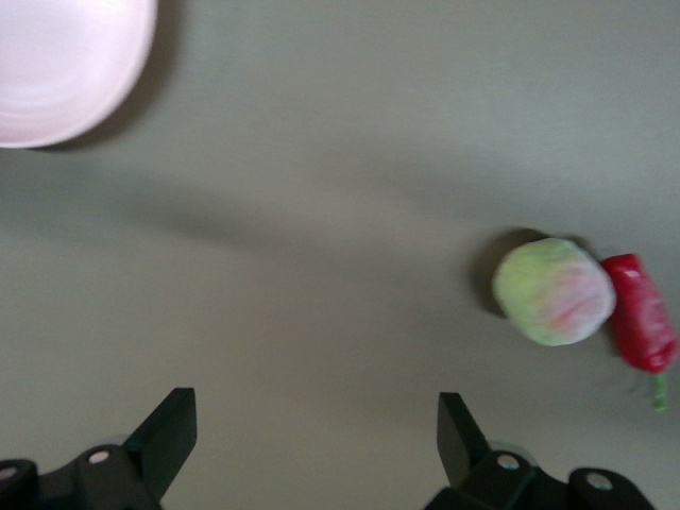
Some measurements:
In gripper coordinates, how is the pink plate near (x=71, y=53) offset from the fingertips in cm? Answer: The move is 15.8cm left, 18.1cm up and 10.5cm forward.
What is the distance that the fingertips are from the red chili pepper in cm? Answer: roughly 29.8cm
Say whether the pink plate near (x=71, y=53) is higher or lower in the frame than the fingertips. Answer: In the frame, the pink plate near (x=71, y=53) appears higher than the fingertips.
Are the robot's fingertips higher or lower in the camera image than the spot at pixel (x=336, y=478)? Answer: The robot's fingertips are higher in the camera image.
